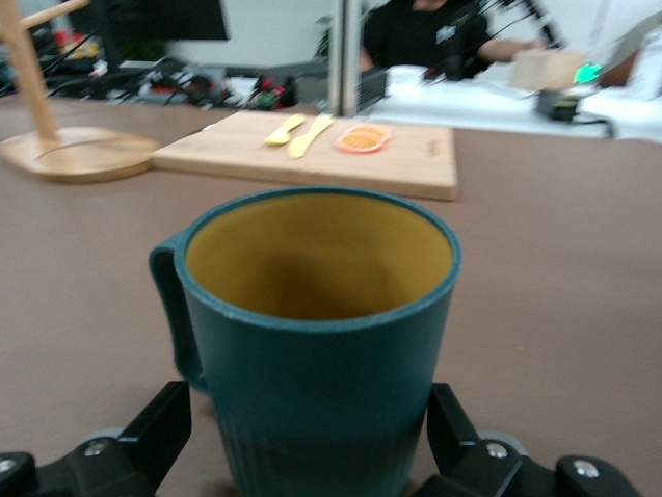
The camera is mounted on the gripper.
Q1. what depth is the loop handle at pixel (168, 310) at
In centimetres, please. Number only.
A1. 15.4

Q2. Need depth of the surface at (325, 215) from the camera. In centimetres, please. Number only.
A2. 14.9

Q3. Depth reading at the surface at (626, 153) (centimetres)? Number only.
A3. 54.4

